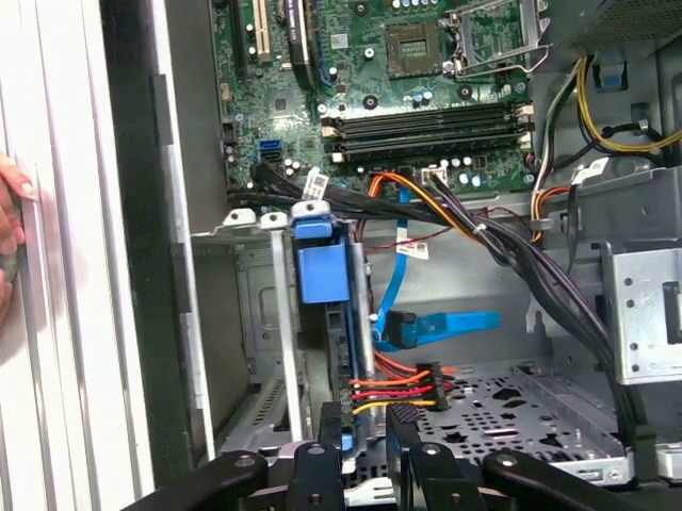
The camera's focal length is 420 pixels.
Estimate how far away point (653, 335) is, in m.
0.191
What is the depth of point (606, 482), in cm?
18.6
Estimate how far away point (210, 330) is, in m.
0.267
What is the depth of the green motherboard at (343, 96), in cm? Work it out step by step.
Physical size ~ 24.3 cm
Edges: (220, 96), (529, 96)
Size in pixels = 529 - 220 = 309 px
Distance = focal length * physical size / size in pixels = 420 * 24.3 / 309 = 33.0 cm
